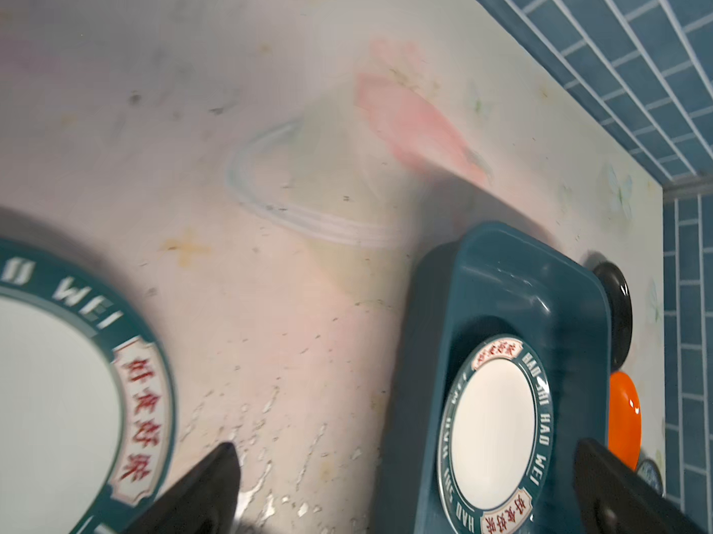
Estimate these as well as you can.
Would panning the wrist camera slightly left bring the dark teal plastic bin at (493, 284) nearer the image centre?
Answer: no
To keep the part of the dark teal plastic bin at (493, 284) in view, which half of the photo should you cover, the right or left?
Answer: left
